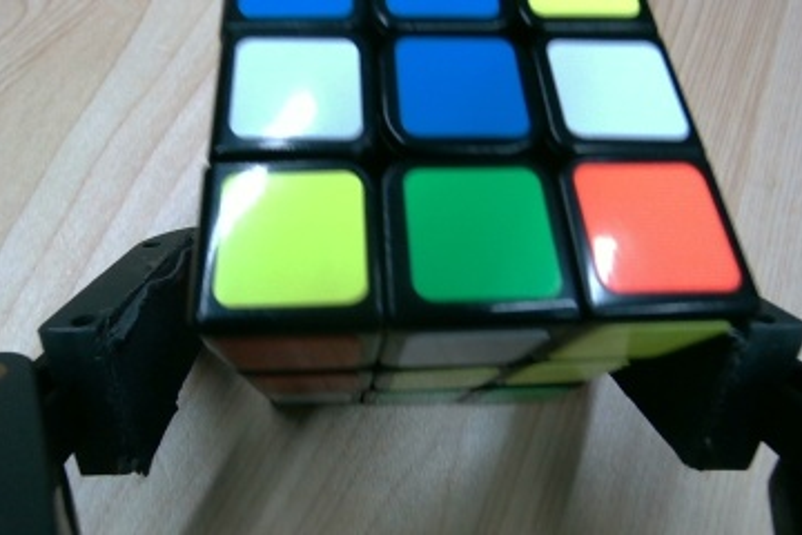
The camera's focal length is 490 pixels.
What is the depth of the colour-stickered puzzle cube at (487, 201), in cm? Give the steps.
Actual size ≈ 6.2 cm
Edge pixels: (203, 201), (720, 201)
Apparent size = 720 − 203 = 517 px
Distance = focal length × actual size ÷ apparent size = 490 × 6.2 ÷ 517 = 5.9 cm
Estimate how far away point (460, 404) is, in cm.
9.7
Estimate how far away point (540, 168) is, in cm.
5.9
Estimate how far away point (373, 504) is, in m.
0.089
